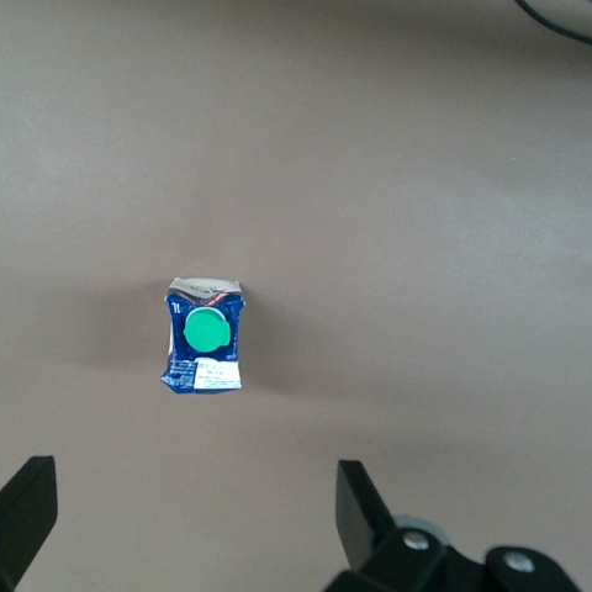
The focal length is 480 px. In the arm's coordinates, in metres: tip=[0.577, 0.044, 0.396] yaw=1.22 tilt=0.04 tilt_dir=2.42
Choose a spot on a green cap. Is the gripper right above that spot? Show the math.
Green cap: pixel (206, 332)
Spot straight below the gripper: (211, 357)
Gap right in the picture ≈ -0.004 m
Gap up in the picture ≈ 0.019 m
Picture right, in the arm's axes = (cos(yaw), sin(yaw)) = (cos(1.22), sin(1.22)) = (0.344, 0.939)
Picture up, in the arm's axes = (-sin(yaw), cos(yaw)) = (-0.939, 0.344)
Move = gap right × picture right + gap up × picture up = -0.004 × (0.344, 0.939) + 0.019 × (-0.939, 0.344) = (-0.019, 0.003) m
Goal = tip + move = (0.577, 0.044) + (-0.019, 0.003) = (0.558, 0.047) m
Length of the move = √((-0.019)² + 0.003²) = 0.019 m
Lined up (within 0.02 m)? 0.019 < 0.02, so yes
